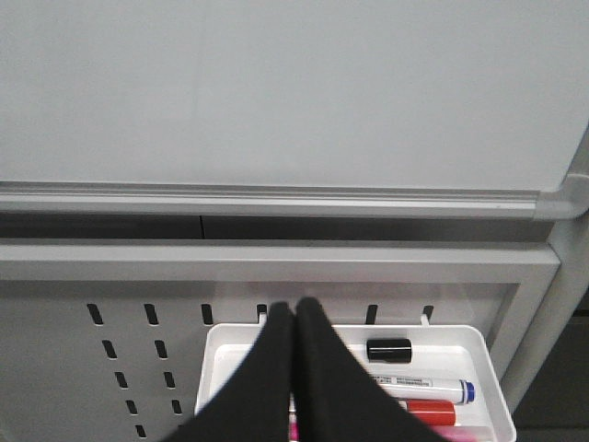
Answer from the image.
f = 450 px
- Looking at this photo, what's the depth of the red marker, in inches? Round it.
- 12 inches.
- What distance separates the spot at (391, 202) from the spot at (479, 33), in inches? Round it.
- 4 inches.
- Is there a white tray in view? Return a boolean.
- True
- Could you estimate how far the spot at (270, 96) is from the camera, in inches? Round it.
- 10 inches.
